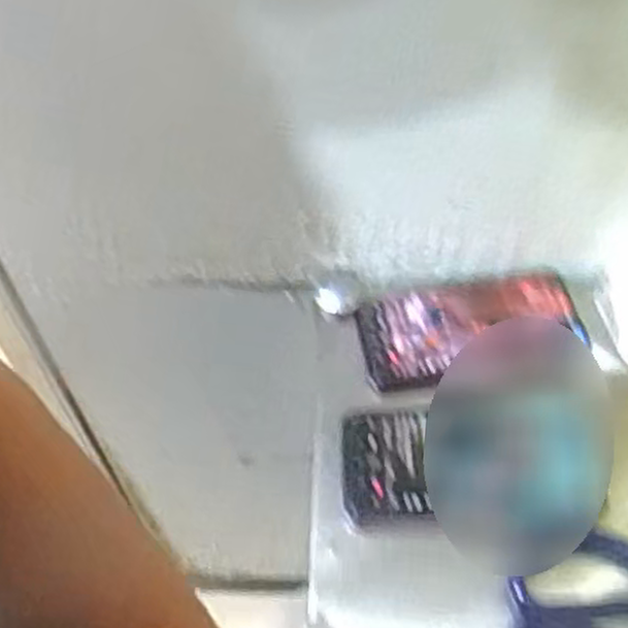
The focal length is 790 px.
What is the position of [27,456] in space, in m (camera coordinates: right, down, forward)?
(-0.111, 0.055, 0.307)

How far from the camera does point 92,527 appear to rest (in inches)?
12.70

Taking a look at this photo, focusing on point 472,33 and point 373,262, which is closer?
point 472,33

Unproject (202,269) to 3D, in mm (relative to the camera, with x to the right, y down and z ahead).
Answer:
(-90, -36, 640)

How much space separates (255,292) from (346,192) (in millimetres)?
124

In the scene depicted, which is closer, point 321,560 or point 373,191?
point 321,560

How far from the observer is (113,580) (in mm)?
324

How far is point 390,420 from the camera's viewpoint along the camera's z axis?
540 mm

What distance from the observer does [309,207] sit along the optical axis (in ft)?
1.960

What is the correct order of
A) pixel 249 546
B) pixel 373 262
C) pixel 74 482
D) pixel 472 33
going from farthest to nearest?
pixel 249 546, pixel 373 262, pixel 472 33, pixel 74 482

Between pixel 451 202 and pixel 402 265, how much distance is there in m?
0.069

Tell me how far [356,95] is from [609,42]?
0.158 m

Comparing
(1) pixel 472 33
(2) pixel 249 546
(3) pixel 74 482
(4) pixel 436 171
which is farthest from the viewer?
(2) pixel 249 546

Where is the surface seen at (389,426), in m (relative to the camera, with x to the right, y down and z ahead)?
(0.051, 0.077, 0.538)

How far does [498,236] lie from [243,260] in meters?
0.199

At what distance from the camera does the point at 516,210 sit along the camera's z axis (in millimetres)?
562

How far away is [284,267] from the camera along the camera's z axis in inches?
24.73

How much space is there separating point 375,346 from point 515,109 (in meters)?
0.188

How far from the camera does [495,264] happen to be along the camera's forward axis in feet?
1.980

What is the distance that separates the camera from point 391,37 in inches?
19.29

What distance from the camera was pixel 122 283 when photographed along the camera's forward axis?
0.653 meters

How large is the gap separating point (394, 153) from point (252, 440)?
1.329 feet

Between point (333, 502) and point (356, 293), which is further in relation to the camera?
point (356, 293)
